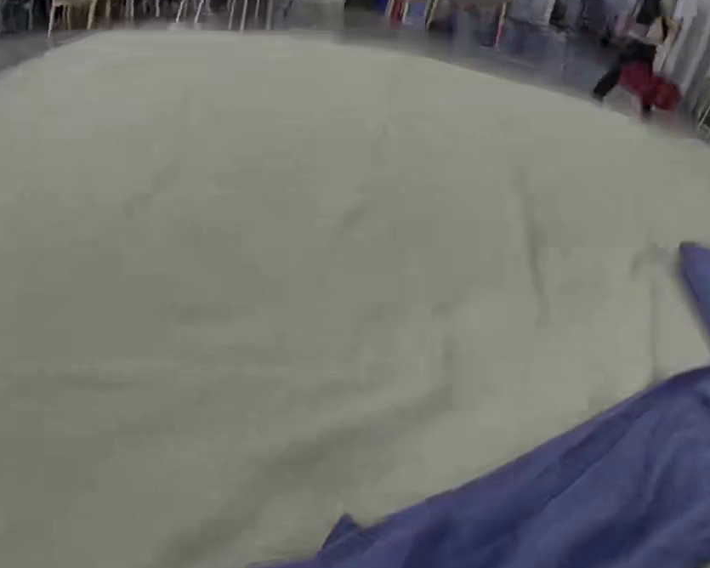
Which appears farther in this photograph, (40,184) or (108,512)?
(40,184)

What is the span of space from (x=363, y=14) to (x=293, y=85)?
594.4cm

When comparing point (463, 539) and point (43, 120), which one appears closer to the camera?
point (463, 539)

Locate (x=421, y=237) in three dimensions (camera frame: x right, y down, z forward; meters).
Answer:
(0.058, -0.042, 0.427)

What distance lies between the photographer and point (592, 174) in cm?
64.5

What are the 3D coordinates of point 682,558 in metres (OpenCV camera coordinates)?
(0.184, 0.152, 0.199)

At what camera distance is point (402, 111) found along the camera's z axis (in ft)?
2.345

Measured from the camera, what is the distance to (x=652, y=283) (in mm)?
431

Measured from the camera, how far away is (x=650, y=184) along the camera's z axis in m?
0.681

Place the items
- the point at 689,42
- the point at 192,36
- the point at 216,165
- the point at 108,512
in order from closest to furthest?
the point at 108,512 → the point at 216,165 → the point at 192,36 → the point at 689,42

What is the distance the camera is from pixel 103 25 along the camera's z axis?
4.283 meters

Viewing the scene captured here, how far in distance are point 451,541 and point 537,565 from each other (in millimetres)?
47

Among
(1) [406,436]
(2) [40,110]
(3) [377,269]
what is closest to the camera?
(1) [406,436]

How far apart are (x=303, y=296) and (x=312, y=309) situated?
0.016 meters

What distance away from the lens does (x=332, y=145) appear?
1.861ft

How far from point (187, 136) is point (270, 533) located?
485 millimetres

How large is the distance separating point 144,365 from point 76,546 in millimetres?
118

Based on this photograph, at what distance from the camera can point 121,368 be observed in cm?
27.5

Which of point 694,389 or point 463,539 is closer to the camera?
point 463,539

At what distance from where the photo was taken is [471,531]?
0.215m

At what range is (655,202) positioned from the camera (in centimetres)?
61.6

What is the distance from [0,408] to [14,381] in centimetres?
2.1

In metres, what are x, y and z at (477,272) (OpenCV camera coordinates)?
(0.102, -0.011, 0.396)
